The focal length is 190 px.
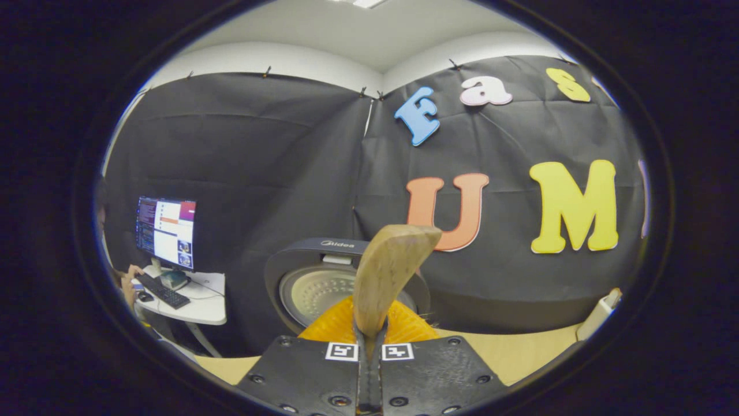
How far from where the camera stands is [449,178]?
666 millimetres

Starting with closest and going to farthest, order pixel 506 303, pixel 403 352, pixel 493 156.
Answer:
pixel 403 352 < pixel 506 303 < pixel 493 156

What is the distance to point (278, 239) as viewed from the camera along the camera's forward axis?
89.1 cm

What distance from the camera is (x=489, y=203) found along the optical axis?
1.765ft

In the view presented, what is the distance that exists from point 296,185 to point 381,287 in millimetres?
946

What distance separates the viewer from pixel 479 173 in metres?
0.571

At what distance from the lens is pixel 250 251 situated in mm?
875

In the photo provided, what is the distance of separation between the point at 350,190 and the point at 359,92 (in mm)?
854

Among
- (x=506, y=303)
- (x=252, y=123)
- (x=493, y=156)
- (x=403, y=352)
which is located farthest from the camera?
(x=252, y=123)

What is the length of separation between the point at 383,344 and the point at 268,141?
3.548ft

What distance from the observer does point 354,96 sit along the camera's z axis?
1.015 metres

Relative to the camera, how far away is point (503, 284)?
45.5 centimetres

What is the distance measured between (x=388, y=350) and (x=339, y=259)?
105 millimetres

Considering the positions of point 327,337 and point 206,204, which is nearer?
point 327,337

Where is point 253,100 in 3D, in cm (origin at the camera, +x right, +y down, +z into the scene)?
(-71.9, -89.1, 78.0)

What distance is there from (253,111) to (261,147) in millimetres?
329

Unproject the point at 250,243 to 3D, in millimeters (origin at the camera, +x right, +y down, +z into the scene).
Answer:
(-622, 111, 873)

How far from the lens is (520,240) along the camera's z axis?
0.441 m

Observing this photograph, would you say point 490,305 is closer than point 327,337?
No

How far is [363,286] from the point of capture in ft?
0.297

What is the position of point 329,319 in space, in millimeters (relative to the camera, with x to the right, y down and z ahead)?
(-23, 66, 102)

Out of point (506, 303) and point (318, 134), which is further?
point (318, 134)

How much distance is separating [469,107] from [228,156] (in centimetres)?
129.8
